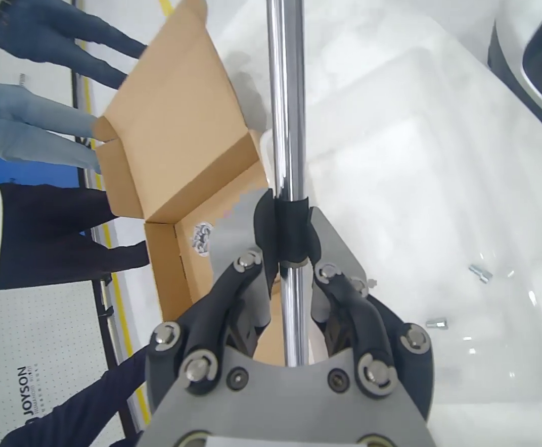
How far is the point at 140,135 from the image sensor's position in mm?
482

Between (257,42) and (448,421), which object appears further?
(257,42)

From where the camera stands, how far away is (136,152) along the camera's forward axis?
500mm

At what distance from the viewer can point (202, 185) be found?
0.432 metres

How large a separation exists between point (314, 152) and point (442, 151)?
15.7 cm

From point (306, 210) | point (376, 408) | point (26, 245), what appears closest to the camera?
point (376, 408)

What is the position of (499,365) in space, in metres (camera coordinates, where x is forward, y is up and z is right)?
(0.228, -0.146, 0.232)

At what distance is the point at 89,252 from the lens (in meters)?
0.865

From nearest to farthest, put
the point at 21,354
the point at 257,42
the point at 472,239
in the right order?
the point at 472,239, the point at 257,42, the point at 21,354

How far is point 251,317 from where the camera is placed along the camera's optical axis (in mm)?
96

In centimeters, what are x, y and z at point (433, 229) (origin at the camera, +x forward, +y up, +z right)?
(26.6, -0.7, 18.2)

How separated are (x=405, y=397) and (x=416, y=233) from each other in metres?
0.259

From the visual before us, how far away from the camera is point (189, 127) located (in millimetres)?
400

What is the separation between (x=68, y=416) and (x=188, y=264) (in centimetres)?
78.2

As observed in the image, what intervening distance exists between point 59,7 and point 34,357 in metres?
1.921

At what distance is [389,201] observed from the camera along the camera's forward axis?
292 millimetres

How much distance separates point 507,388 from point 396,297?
13.6 centimetres

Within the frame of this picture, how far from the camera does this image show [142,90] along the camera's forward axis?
45.5cm

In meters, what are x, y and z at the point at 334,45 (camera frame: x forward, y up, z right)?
(0.327, 0.256, 0.091)

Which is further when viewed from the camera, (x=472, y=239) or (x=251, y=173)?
(x=251, y=173)

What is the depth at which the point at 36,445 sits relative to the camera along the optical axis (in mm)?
635

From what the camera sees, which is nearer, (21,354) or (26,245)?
(26,245)

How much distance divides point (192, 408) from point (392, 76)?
36.2 centimetres
